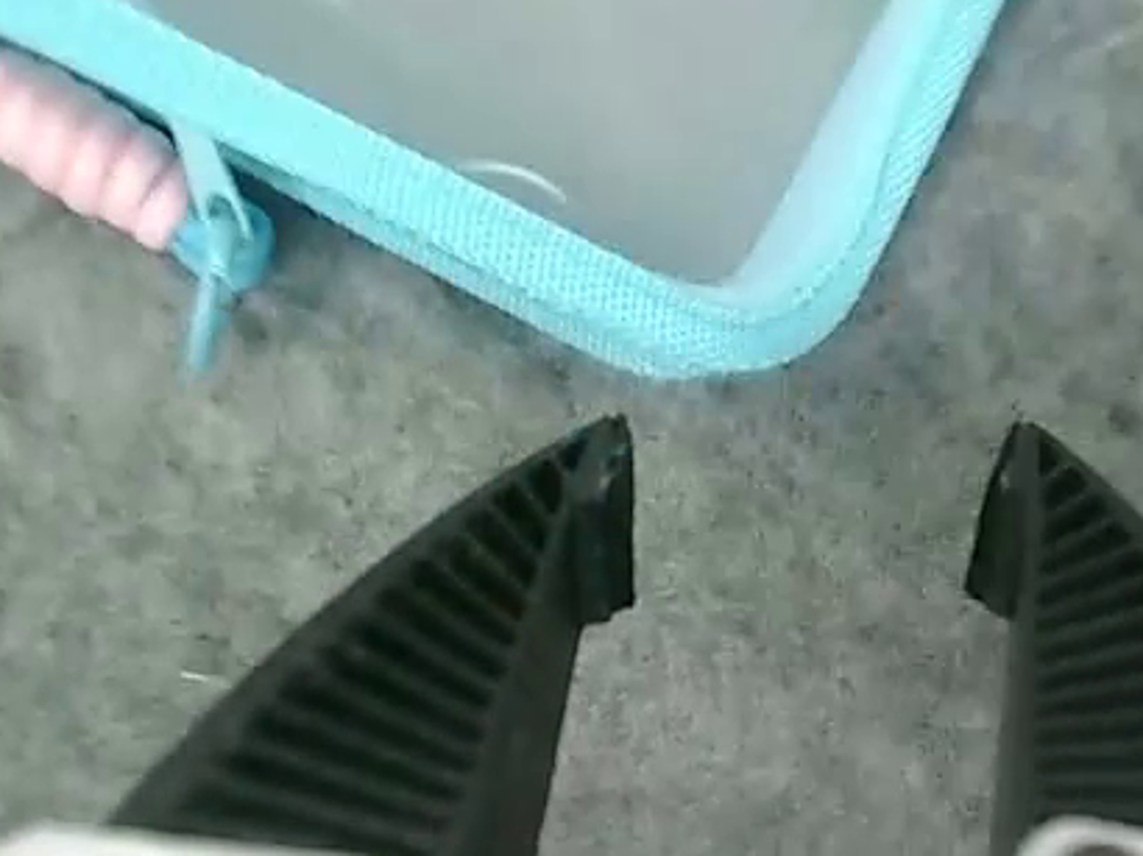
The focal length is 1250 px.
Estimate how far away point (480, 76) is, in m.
0.192
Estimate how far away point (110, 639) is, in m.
0.184
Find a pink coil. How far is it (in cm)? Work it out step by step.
Position in the image: (26, 112)
Edges: (47, 194), (105, 99)
Size in pixels = sqrt((105 - 47)^2 + (194 - 99)^2) = 111 px
Physical size: about 1.5 cm
Distance = focal length * physical size / size in pixels = 1250 * 1.5 / 111 = 16.9 cm
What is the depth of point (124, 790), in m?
0.185
